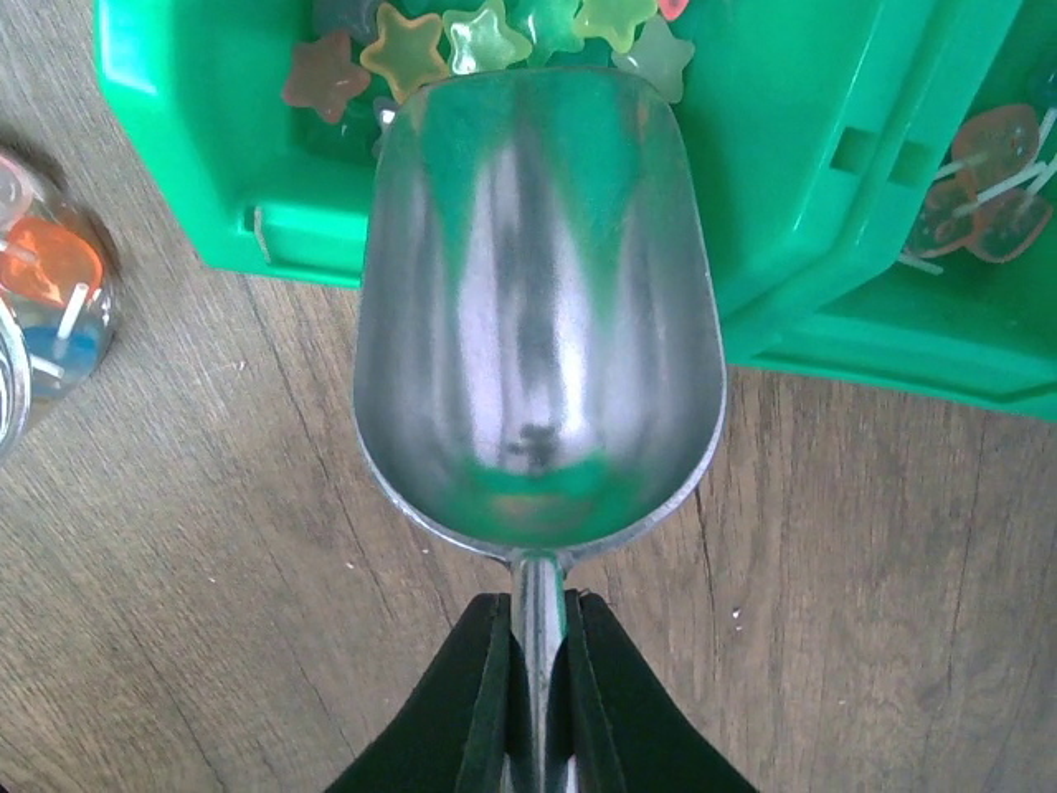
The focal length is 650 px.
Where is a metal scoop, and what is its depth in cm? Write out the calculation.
Pixel: (540, 379)
Edges: (367, 456), (723, 400)
Apparent span = √((723 − 367)² + (456 − 400)²) = 360 px
True span ≈ 5.3 cm
Distance = focal length × true span / apparent span = 650 × 5.3 / 360 = 9.6 cm
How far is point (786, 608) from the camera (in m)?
0.271
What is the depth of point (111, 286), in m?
0.180
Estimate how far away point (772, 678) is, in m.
0.290
